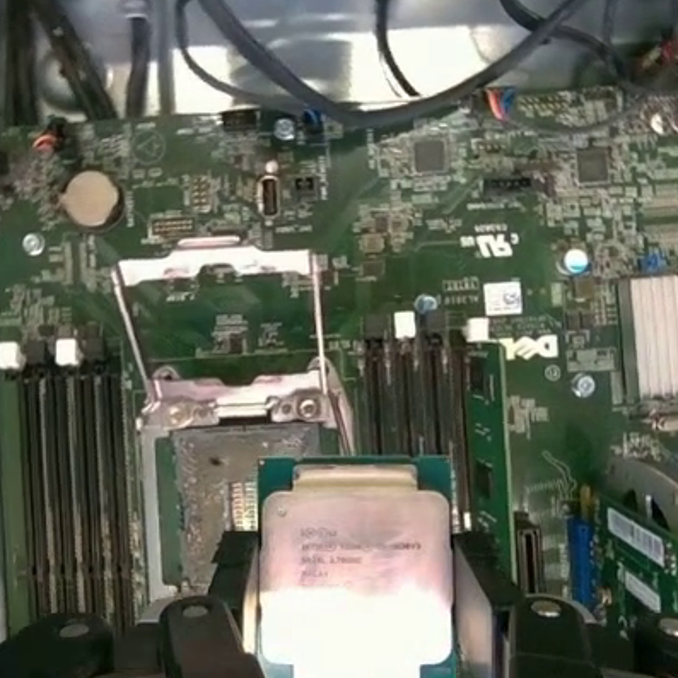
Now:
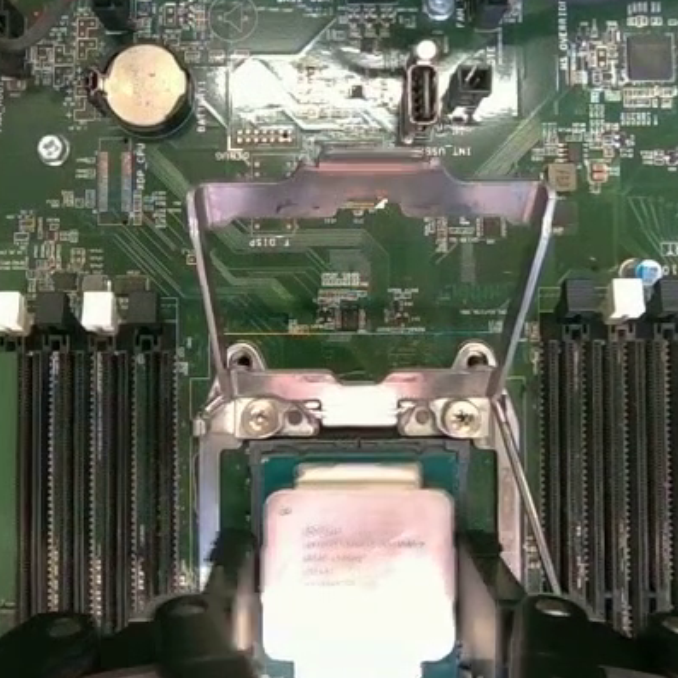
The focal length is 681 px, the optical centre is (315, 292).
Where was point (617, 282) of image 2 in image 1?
[397, 314]
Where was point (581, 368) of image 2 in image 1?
[391, 370]
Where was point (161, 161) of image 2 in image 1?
[105, 247]
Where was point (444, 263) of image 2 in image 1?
[297, 305]
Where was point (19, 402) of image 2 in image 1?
[20, 413]
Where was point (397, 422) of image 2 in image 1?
[268, 413]
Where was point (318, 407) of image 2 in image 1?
[215, 405]
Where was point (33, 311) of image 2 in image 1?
[25, 353]
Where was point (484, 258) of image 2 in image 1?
[324, 300]
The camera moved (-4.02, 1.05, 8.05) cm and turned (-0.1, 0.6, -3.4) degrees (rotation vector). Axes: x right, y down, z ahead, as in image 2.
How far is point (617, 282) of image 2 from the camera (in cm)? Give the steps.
Same point in image 1: (397, 314)
Lens distortion: small
With the camera's turn undone = (397, 314) rotated by (0.1, -0.6, 3.4) degrees = (388, 317)
Shift in x = 388 − 617 = -229 px
Pixels from centre = 388 − 315 = 73 px
Depth = (focal length × move right − pixels from centre × move ahead) ÷ shift = (681 × (-4.02) − 73 × 8.05) ÷ (-229) = (-2737.62 − 587.65) ÷ (-229) = -3325.27 ÷ (-229) = 14.5 cm
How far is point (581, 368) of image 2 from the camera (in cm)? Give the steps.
Same point in image 1: (391, 370)
Lens distortion: small
With the camera's turn undone = (391, 370) rotated by (0.1, -0.6, 3.4) degrees = (379, 373)
Shift in x = 379 − 581 = -202 px
Pixels from centre = 379 − 315 = 64 px
Depth = (focal length × move right − pixels from centre × move ahead) ÷ shift = (681 × (-4.02) − 64 × 8.05) ÷ (-202) = (-2737.62 − 515.2) ÷ (-202) = -3252.82 ÷ (-202) = 16.1 cm
